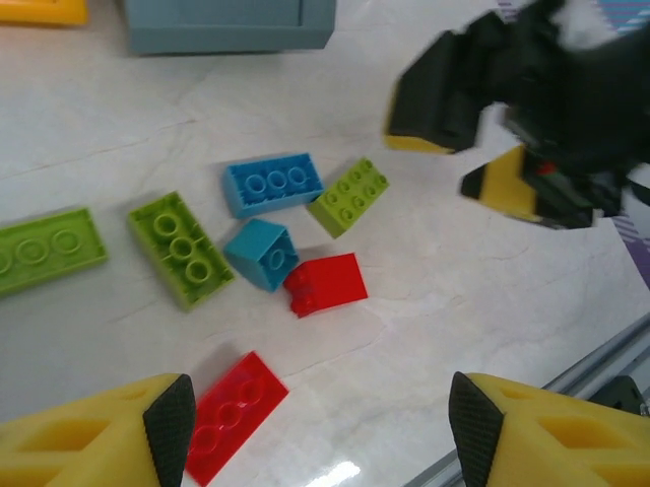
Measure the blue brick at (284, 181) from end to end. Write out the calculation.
True size: about 6.6 cm
Edges: (225, 194), (317, 174)
Size in the image = sqrt((317 - 225)^2 + (194 - 174)^2) = 94 px
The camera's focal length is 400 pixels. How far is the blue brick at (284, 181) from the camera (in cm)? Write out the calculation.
Distance = focal length * true size / size in the image = 400 * 6.6 / 94 = 28.1 cm
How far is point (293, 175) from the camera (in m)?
0.282
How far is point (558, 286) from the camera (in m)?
0.399
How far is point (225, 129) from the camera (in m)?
0.291
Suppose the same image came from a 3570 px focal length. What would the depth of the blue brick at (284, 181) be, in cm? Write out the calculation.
Distance = focal length * true size / size in the image = 3570 * 6.6 / 94 = 250.7 cm
